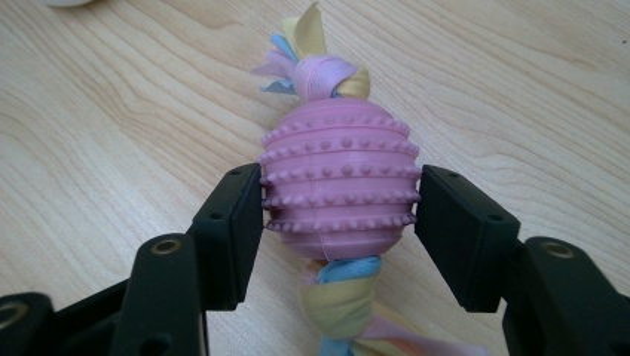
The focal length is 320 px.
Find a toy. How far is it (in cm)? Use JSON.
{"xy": [342, 172], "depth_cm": 8.8}
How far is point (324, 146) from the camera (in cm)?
9.0
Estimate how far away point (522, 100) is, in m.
0.163
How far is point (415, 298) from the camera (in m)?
0.143
